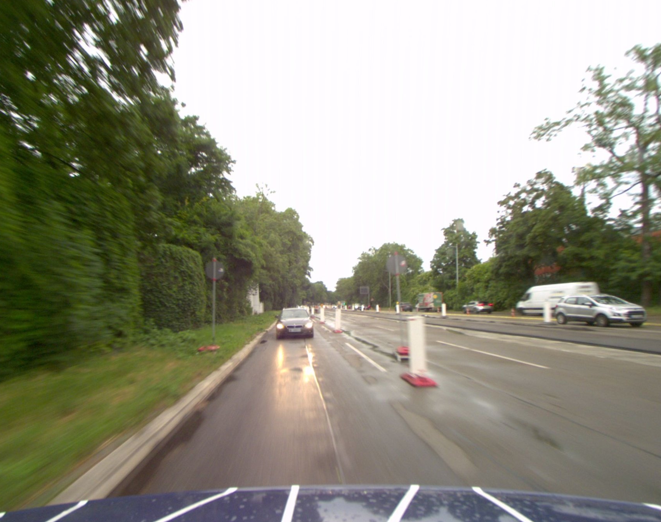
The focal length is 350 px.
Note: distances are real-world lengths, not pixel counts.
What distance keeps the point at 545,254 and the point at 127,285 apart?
3923cm

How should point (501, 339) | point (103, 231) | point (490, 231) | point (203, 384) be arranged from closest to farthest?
point (203, 384), point (103, 231), point (501, 339), point (490, 231)

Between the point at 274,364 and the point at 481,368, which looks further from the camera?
the point at 274,364

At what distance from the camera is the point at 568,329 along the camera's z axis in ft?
57.2

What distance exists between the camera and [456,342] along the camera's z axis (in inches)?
556

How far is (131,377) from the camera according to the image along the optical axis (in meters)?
6.44

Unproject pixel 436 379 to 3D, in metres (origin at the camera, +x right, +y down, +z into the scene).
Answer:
(2.23, 2.56, 7.57)

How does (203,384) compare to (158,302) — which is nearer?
(203,384)

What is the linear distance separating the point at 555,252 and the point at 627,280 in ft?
35.3

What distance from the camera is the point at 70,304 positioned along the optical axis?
5.64 m

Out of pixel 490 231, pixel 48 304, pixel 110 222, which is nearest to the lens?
pixel 48 304

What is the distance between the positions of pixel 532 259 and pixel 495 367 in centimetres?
3513

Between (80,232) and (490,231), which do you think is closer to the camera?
(80,232)

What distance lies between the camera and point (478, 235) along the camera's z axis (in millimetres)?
56500

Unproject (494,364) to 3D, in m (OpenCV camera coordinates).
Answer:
(4.14, 2.68, 9.24)

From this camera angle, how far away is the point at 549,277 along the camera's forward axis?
37.2m

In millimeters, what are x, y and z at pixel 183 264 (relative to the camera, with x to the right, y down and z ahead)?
(-7360, 194, 16976)

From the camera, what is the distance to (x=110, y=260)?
8.26 meters

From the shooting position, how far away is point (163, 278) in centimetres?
1611

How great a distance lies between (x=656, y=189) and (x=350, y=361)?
1160 inches

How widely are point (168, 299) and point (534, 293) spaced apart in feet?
96.9

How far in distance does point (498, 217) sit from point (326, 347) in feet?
107

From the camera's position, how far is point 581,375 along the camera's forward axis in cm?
781
